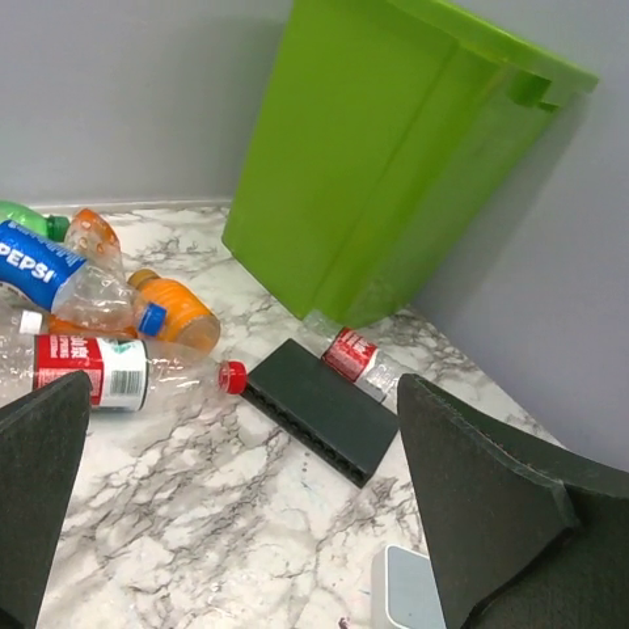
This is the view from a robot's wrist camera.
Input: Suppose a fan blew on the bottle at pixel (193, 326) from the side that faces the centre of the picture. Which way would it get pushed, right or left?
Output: Left.
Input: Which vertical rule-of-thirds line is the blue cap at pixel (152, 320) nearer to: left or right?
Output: Left.
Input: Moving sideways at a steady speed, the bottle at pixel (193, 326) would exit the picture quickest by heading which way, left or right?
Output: Left.
